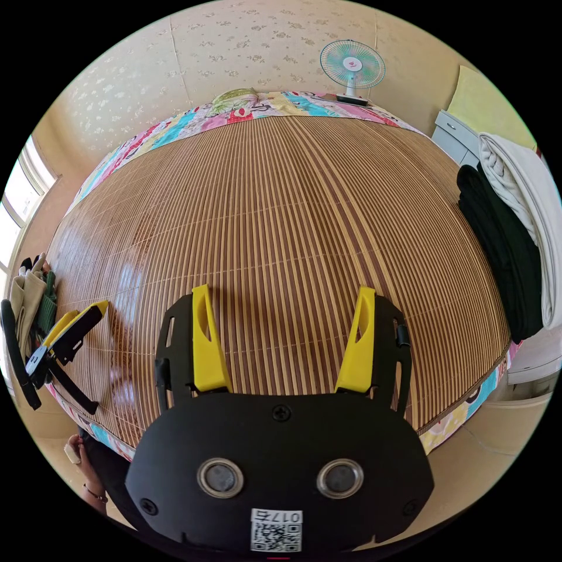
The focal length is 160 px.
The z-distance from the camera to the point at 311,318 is 7.0 inches.
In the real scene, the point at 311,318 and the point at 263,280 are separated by 2.9 inches, point to point.
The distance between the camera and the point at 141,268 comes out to 8.2 inches.
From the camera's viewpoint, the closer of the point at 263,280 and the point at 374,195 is the point at 263,280.
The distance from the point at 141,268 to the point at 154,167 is 17.4 inches.
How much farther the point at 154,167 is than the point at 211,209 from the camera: 4.3 inches.
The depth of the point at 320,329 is 6.8 inches.
